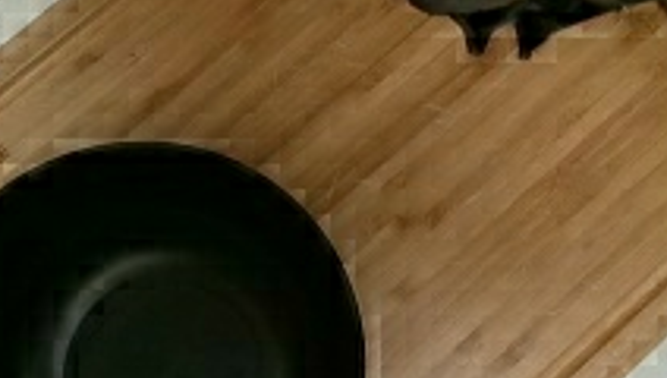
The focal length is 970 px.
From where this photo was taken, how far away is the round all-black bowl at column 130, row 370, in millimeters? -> 412 millimeters
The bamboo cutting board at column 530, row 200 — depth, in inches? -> 16.6 inches
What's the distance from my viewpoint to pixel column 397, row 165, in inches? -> 16.9 inches
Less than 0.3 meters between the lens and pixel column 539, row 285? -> No
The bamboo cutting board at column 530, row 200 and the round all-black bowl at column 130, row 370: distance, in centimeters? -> 18.7 centimeters
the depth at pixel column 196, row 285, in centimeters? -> 41.9 centimeters
